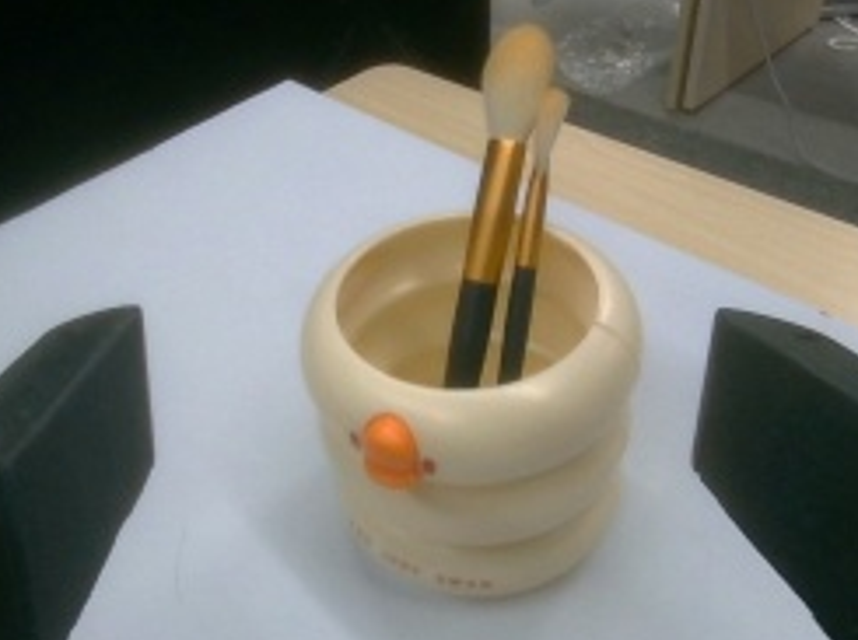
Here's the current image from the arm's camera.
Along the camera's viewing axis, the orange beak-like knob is 20 centimetres out.
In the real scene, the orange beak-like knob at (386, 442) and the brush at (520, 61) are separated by 12 centimetres, point to point.
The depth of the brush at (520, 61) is 22 centimetres.
